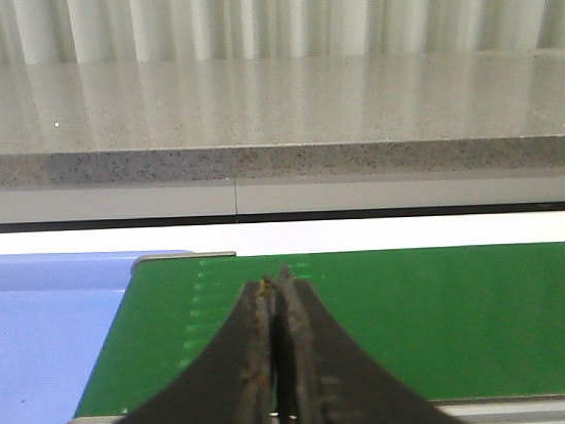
the surface at [221, 151] camera range ... 517 millimetres.
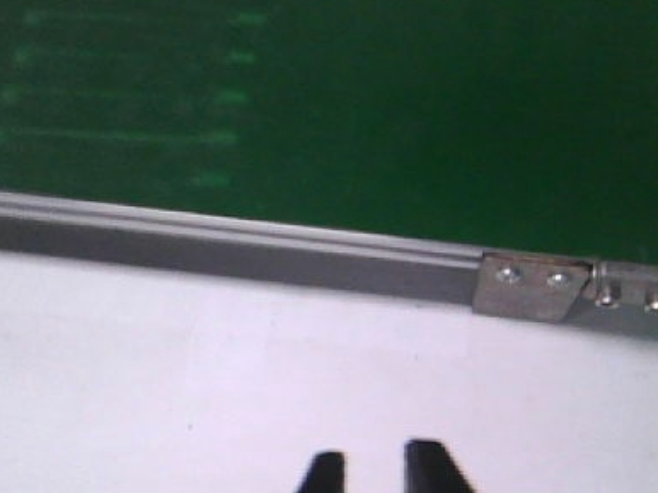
the surface at [502, 108] camera range ... 272 millimetres.
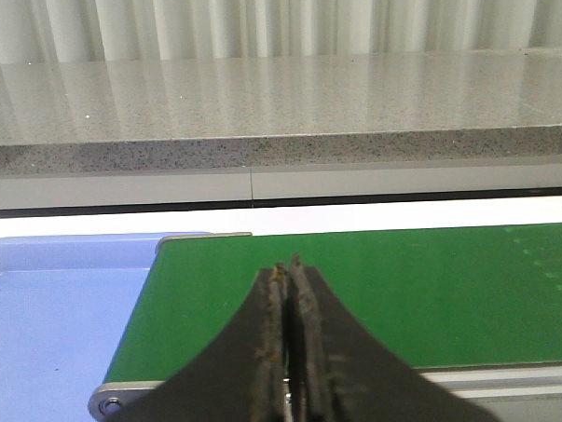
the surface at [460, 310] camera range ... 289 millimetres.
